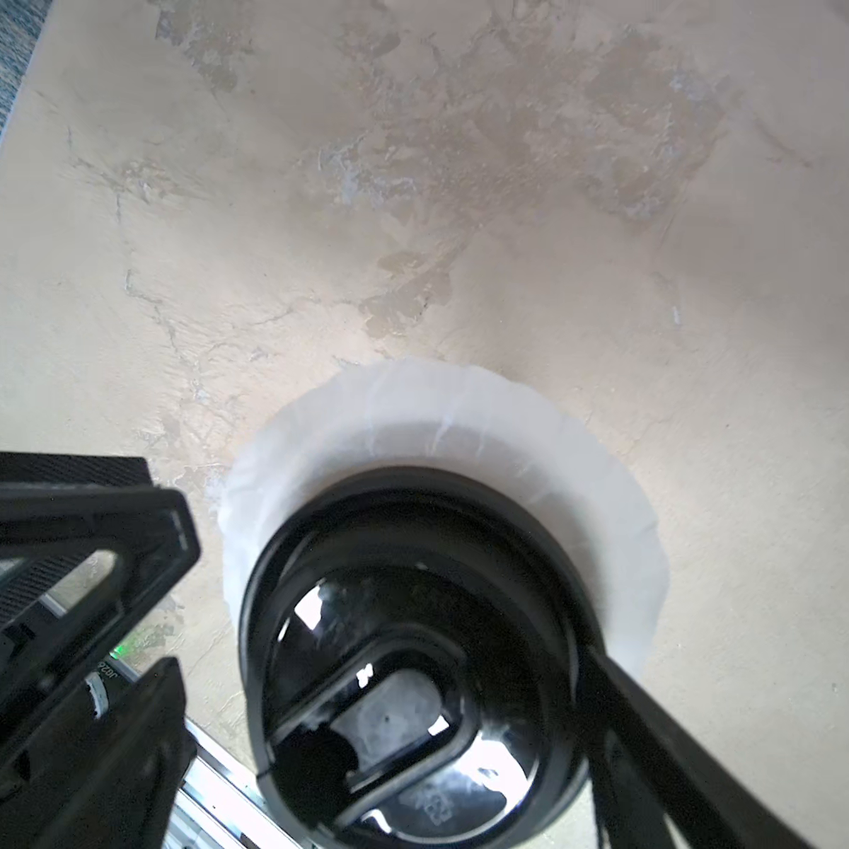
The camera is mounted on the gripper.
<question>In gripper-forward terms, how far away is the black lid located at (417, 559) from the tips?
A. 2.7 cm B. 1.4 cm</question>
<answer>B. 1.4 cm</answer>
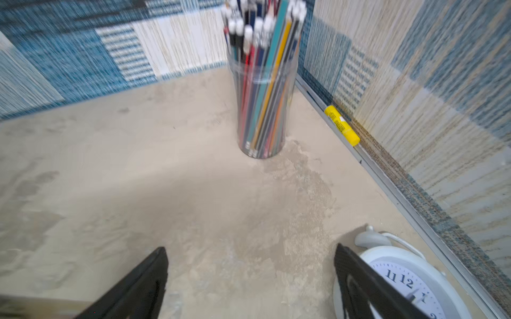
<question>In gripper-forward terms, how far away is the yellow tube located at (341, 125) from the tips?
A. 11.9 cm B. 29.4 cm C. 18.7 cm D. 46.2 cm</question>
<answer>B. 29.4 cm</answer>
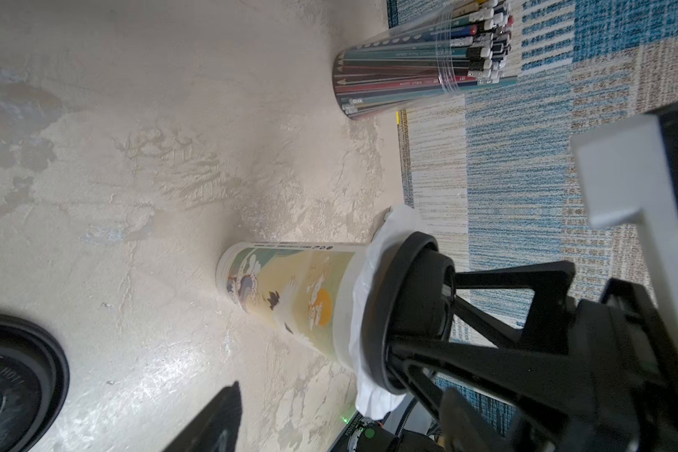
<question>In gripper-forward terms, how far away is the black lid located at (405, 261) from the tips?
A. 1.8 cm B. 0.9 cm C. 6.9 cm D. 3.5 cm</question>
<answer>C. 6.9 cm</answer>
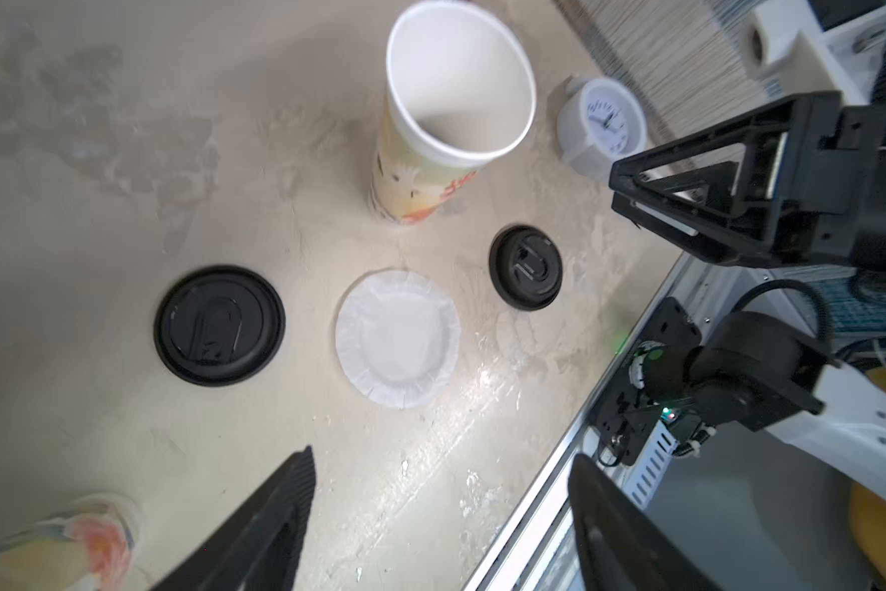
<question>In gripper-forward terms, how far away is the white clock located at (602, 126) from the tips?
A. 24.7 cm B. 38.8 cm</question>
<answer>B. 38.8 cm</answer>
